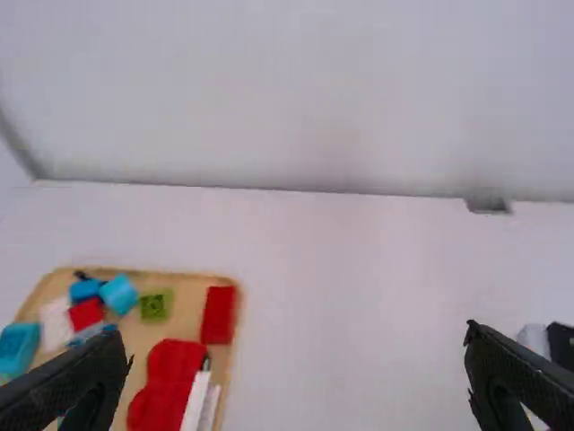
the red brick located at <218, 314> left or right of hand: Left
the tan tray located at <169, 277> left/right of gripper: Left
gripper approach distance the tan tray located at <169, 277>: 12.0 in
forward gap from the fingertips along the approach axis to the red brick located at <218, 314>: 9.4 in
